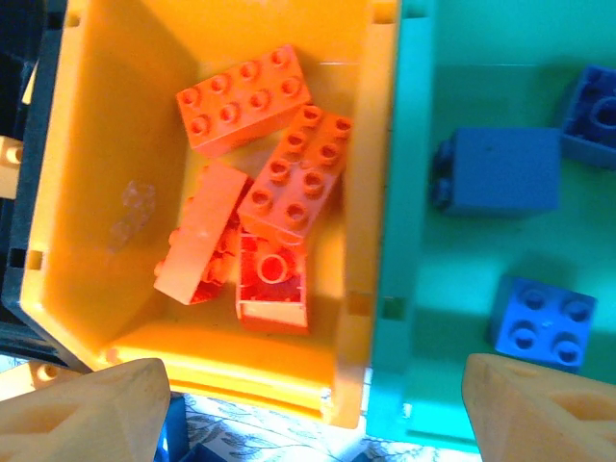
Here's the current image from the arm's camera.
If this photo were rotated a quarter turn clockwise, which part would the green container seen at (484, 63) end up in, top or bottom? bottom
If the camera image were accidentally flipped horizontally twice, which side of the gripper would the blue brick seen at (540, 324) be on, left or right? right
Of the blue brick seen at (540, 324) or the orange brick seen at (248, 101), which one would someone be wrong to call the one on the right in this photo? the orange brick
